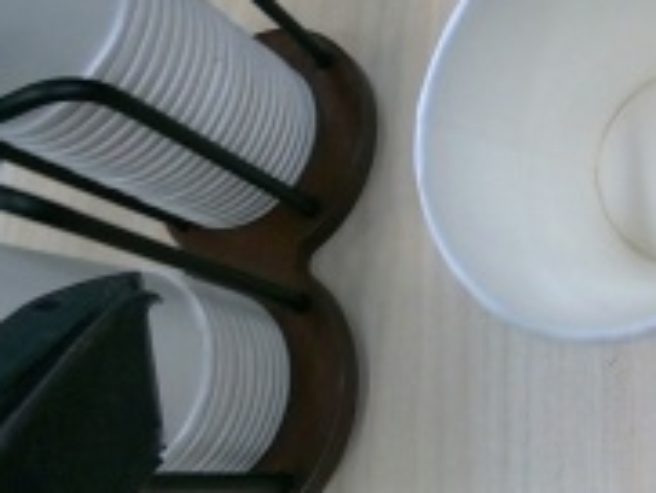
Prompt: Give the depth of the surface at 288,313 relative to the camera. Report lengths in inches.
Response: about 11.9 inches

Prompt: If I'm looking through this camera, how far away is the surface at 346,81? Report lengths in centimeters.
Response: about 32.0 centimeters

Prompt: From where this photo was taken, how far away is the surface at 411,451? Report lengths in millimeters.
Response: about 273 millimeters

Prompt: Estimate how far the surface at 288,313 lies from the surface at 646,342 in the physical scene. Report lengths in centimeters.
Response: about 13.2 centimeters

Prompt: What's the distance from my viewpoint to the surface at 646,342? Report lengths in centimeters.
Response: about 23.8 centimeters

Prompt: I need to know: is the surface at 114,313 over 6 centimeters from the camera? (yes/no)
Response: yes

